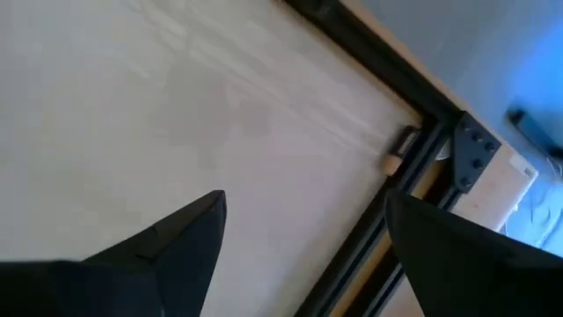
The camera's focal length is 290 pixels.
Is it a move to the right to line the TCP up with the corner bracket at column 471, row 154?
A. Yes
B. No
-> A.
Say the depth of the corner bracket at column 471, row 154.
A. 28.1 centimetres
B. 8.1 centimetres
C. 15.1 centimetres
D. 4.3 centimetres
-> A.
